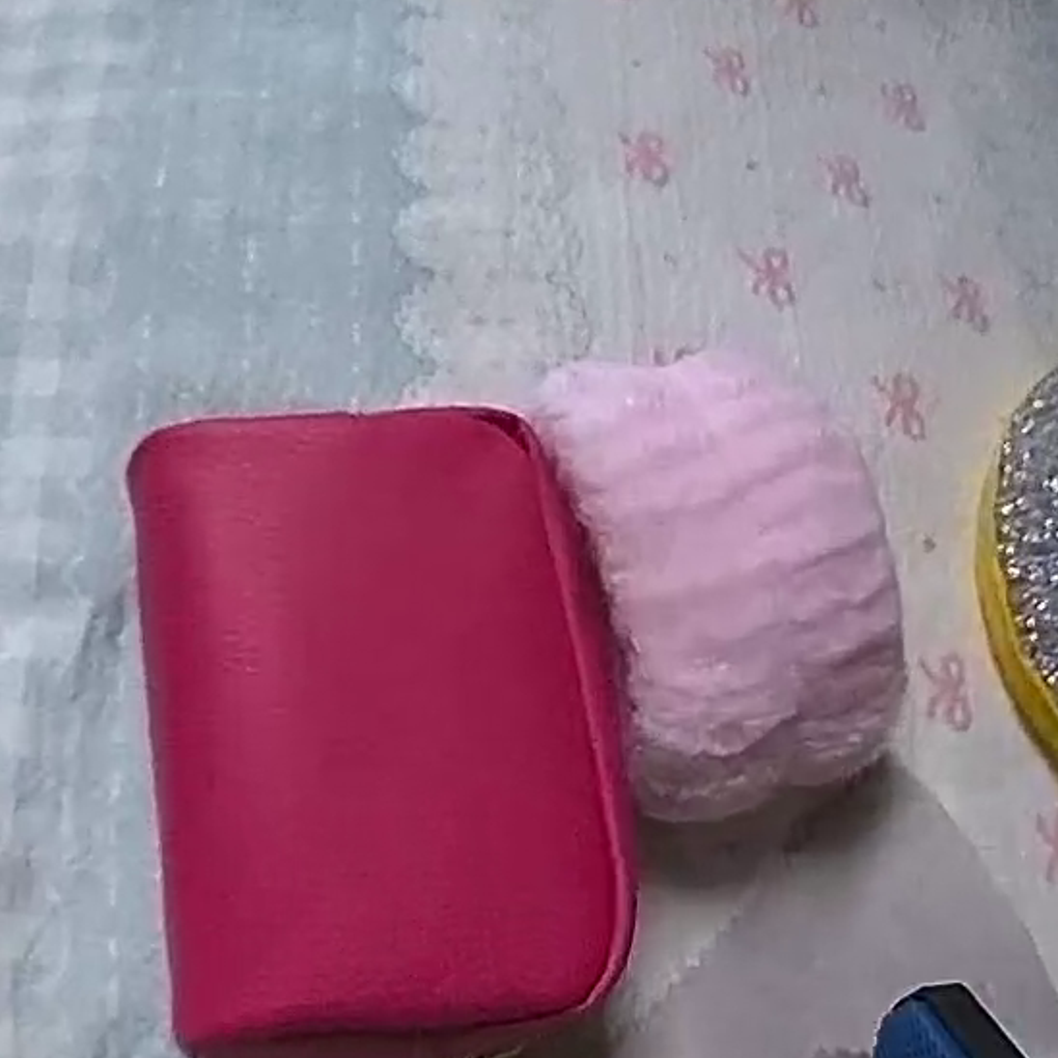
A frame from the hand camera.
Input: How far away from the viewer does the pink knitted roll sit? (in centimetres)
Output: 17.7cm
Input: What length does the pink knitted roll have? (in centimetres)
Output: 7.2cm
